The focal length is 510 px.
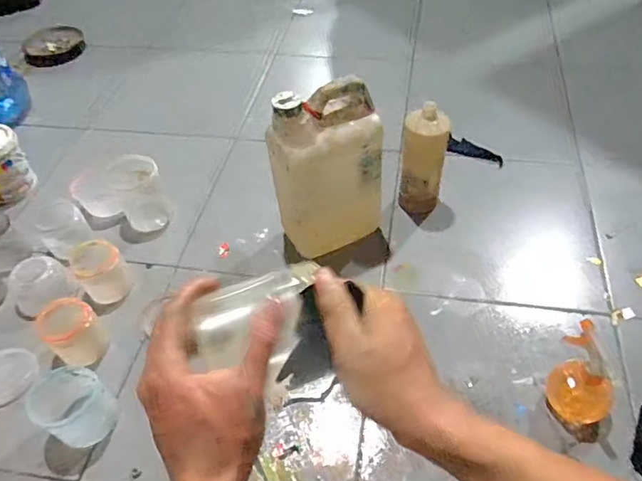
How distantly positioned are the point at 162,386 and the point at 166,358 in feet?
0.06

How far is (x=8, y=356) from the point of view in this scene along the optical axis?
88.7cm

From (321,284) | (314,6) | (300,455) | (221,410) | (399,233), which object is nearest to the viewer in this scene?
(221,410)

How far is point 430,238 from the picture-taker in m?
1.00

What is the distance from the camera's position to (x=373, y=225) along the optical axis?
955mm

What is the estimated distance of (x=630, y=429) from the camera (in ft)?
2.39

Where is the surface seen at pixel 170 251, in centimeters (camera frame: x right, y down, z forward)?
(-29.9, 2.2, 102.1)

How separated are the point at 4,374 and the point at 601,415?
37.21 inches

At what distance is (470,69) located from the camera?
1309mm

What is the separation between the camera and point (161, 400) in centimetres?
32.5

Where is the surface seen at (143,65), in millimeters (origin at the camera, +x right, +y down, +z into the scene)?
(-575, -569, 1680)

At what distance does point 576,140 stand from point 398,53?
1.883 feet

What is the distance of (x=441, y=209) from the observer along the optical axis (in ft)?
3.32

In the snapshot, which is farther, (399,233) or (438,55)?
(438,55)

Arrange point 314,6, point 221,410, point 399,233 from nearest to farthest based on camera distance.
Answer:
point 221,410 < point 399,233 < point 314,6

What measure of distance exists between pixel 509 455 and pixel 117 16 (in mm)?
1757

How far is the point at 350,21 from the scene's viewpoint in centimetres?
155.4

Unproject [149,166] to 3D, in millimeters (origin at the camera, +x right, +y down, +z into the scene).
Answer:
(-344, -148, 1037)

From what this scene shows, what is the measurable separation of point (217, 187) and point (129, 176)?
0.19 metres

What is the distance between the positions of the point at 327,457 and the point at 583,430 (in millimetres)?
377

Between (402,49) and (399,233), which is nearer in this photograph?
(399,233)

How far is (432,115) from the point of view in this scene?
0.90m

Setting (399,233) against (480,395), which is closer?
(480,395)
